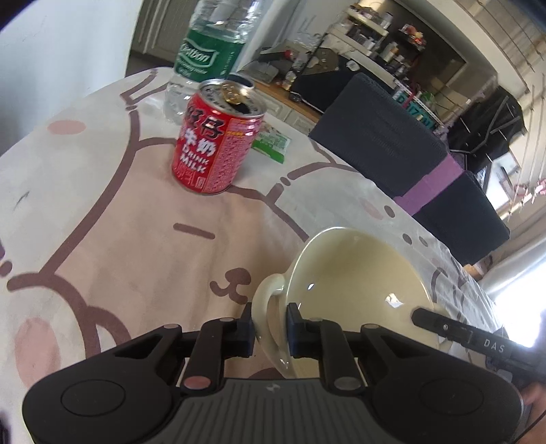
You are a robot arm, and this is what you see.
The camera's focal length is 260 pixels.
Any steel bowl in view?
no
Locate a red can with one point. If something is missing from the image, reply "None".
<218, 137>
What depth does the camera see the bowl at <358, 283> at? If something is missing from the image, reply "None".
0.211 metres
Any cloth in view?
yes
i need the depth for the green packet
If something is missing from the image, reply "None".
0.316 metres
